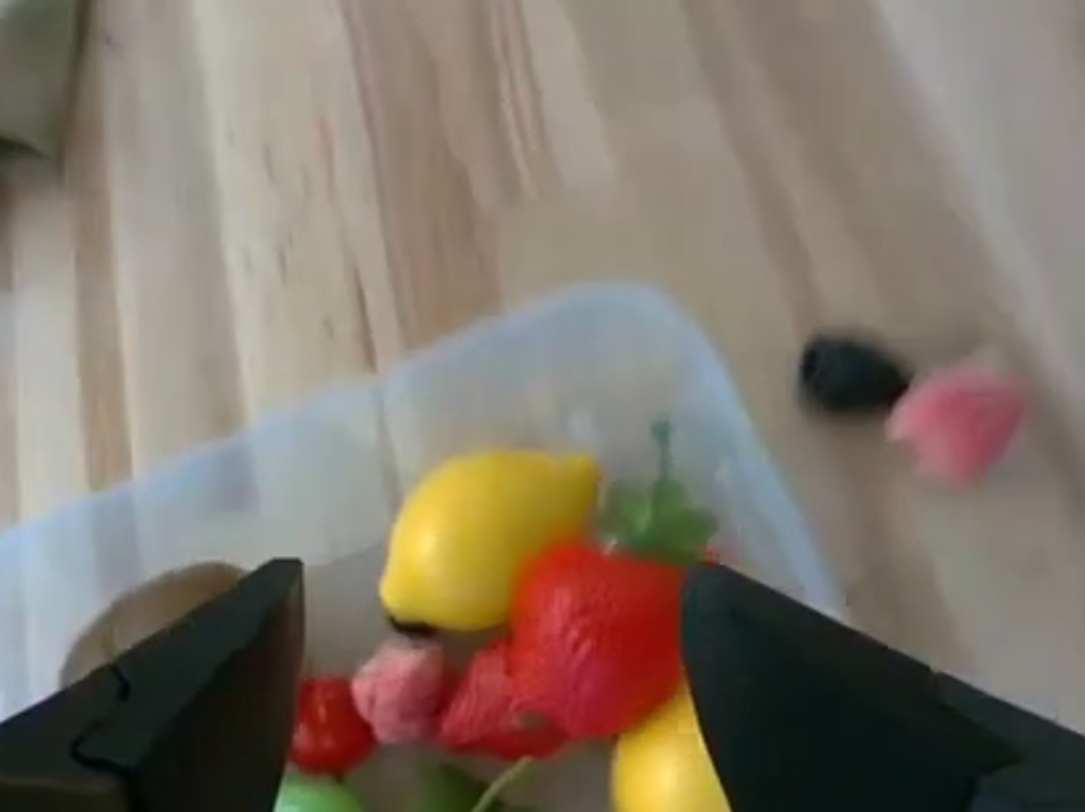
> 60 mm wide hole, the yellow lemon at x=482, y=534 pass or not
Yes
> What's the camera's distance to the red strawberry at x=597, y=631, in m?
0.184 m
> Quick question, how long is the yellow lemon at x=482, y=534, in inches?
2.1 in
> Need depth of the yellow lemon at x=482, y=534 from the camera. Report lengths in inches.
7.9 in
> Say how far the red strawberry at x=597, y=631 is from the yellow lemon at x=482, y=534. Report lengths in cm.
3.5 cm
